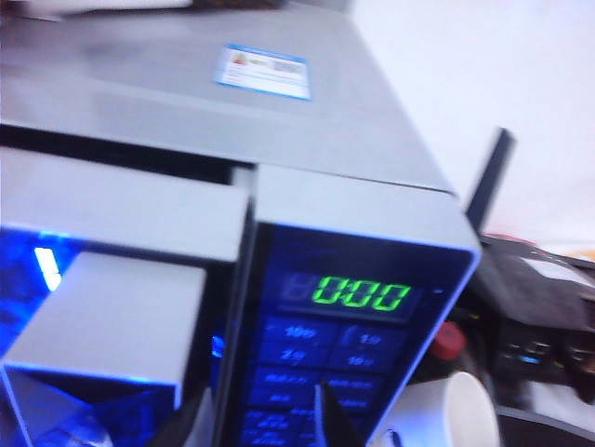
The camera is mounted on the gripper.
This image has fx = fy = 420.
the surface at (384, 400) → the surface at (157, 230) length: 13 cm
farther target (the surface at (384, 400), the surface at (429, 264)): the surface at (384, 400)
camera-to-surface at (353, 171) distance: 15 cm
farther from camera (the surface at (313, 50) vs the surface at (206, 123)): the surface at (313, 50)
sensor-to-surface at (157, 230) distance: 11 cm
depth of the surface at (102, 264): 11 cm
